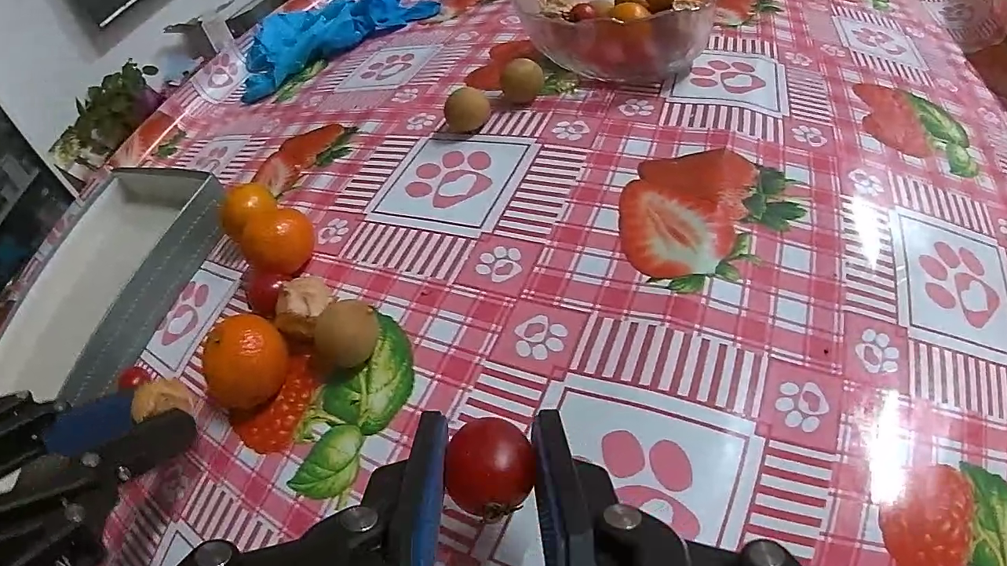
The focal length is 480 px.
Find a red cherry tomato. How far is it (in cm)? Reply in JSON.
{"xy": [491, 461], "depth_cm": 10.2}
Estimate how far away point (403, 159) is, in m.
0.26
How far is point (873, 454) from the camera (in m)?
0.11
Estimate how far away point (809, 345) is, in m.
0.14
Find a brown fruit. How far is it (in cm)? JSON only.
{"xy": [348, 330], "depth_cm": 17.4}
